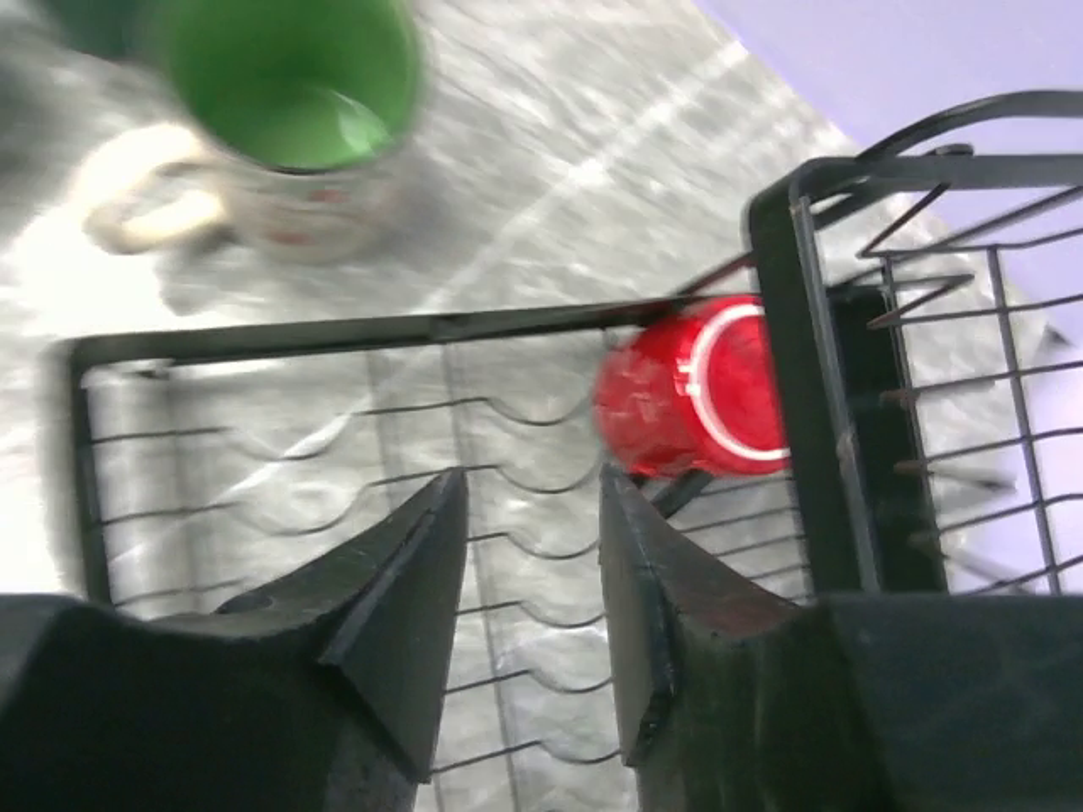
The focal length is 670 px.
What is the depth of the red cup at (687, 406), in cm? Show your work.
Real size ~ 7.0 cm
Endpoints: (671, 317), (698, 468)
Apparent size = sqrt((698 - 671)**2 + (468 - 317)**2) = 153 px
Distance from the camera = focal length * real size / apparent size = 670 * 7.0 / 153 = 30.7 cm
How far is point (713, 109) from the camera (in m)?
0.44
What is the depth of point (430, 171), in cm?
37.4
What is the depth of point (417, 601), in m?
0.10
